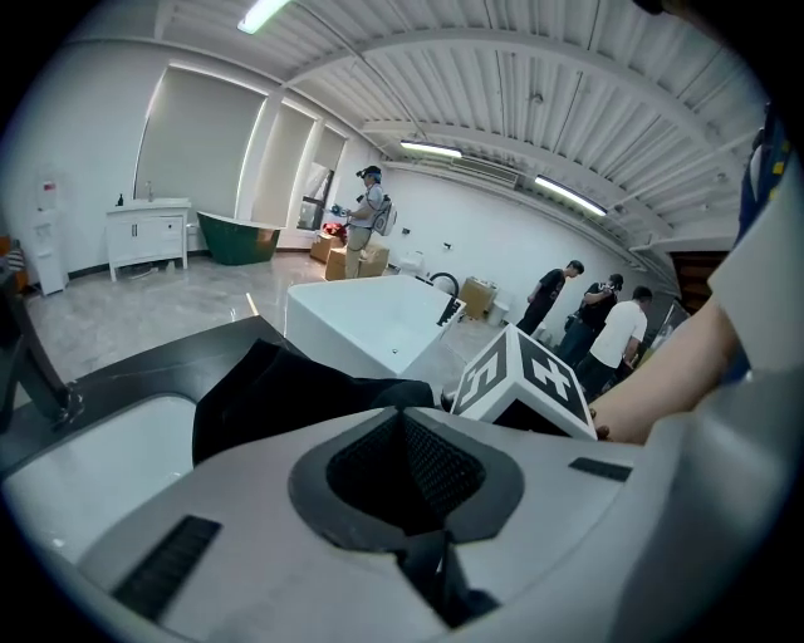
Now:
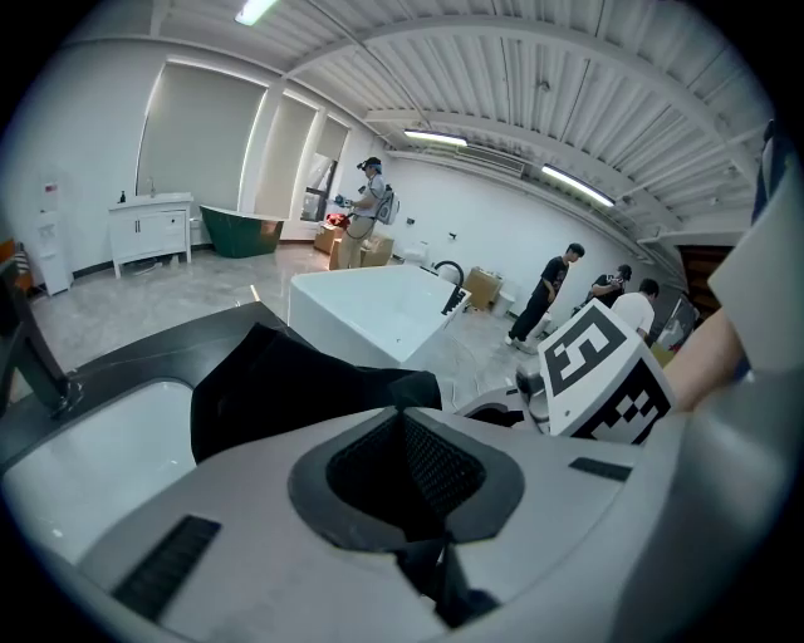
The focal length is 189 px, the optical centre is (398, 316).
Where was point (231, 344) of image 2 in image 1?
[233, 360]
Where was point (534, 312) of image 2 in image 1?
[530, 321]
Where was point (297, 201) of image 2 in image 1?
[293, 210]
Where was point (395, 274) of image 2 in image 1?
[390, 285]
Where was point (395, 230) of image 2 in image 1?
[391, 240]
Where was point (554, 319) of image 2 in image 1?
[549, 328]
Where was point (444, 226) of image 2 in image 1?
[439, 236]
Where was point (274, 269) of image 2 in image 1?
[270, 277]
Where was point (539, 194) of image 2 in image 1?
[532, 204]
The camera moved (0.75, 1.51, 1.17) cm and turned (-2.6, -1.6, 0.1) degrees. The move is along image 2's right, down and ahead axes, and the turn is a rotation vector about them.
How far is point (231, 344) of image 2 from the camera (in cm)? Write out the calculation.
Match in image 1: (233, 360)
Lens distortion: too large to triangulate
Depth ≈ 24.7 cm
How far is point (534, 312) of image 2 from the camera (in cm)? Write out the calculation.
Match in image 1: (530, 321)
Lens distortion: too large to triangulate
Depth ≈ 223.7 cm
